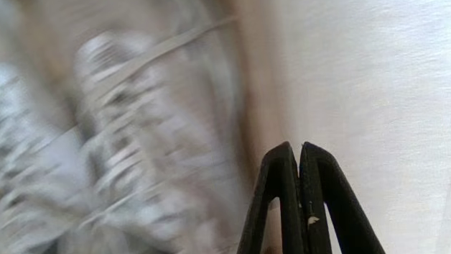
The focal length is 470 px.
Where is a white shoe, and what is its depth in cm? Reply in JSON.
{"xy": [131, 16], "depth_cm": 26.2}
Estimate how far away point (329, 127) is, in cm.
37.0
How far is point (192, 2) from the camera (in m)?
0.277
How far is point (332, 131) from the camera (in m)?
0.371
